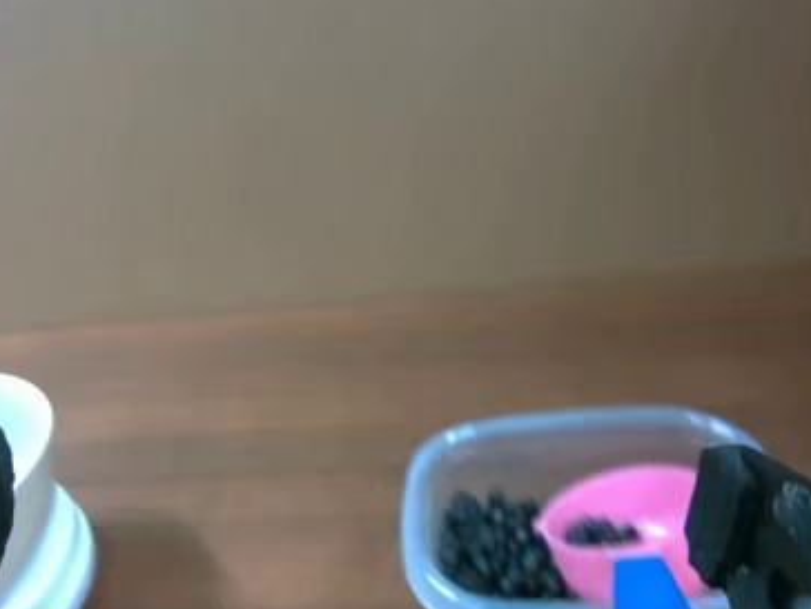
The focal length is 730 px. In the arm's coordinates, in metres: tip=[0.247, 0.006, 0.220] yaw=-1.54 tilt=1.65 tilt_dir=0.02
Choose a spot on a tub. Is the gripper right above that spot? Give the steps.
Tub: pixel (462, 460)
Going straight down, the gripper lands: below the image
Offset right in the image: about 0.025 m
Offset up in the image: about 0.210 m
Image right, in the arm's axes = (cos(yaw), sin(yaw)) = (cos(-1.54), sin(-1.54)) = (0.031, -1.000)
Image up, in the arm's axes = (-sin(yaw), cos(yaw)) = (1.000, 0.031)
Move = offset right * image right + offset up * image up = 0.025 * (0.031, -1.000) + 0.210 * (1.000, 0.031) = (0.211, -0.018) m
New position = tip + move = (0.247, 0.006) + (0.211, -0.018) = (0.458, -0.012) m
Distance to move = sqrt(0.211^2 + (-0.018)^2) = 0.212 m
Lined up (within 0.02 m)? 0.212 >= 0.02, so no
